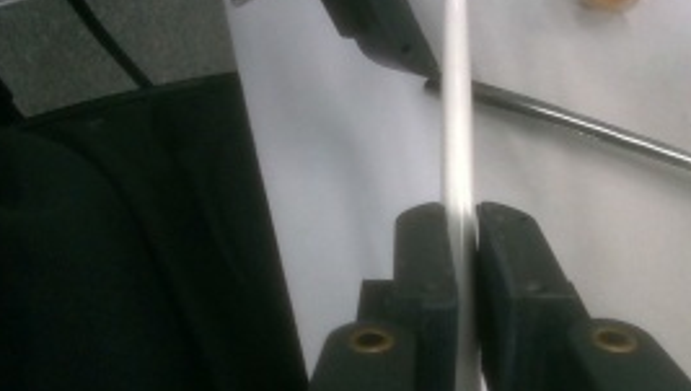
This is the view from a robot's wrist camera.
Find the depth of pixel (658, 296). In mm, please.
Answer: 157
What's the distance to pixel (304, 262) from the camera position, in mm?
Answer: 180
Report the depth value at pixel (451, 190). In mm, please.
Answer: 99
how far behind pixel (386, 270), depth-wise, is pixel (267, 358), in mm?
Answer: 44
